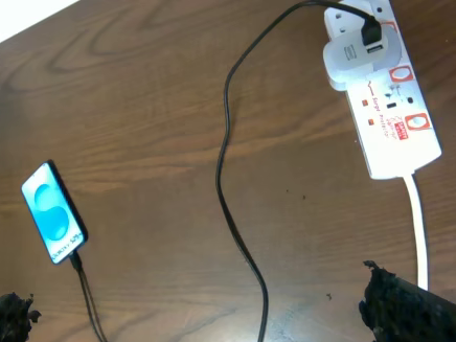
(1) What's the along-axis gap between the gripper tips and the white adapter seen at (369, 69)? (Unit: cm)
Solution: 28.4 centimetres.
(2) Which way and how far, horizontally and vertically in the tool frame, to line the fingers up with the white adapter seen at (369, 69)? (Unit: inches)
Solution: 7.3 inches to the right / 1.5 inches up.
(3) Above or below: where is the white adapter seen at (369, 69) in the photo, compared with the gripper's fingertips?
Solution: Above.
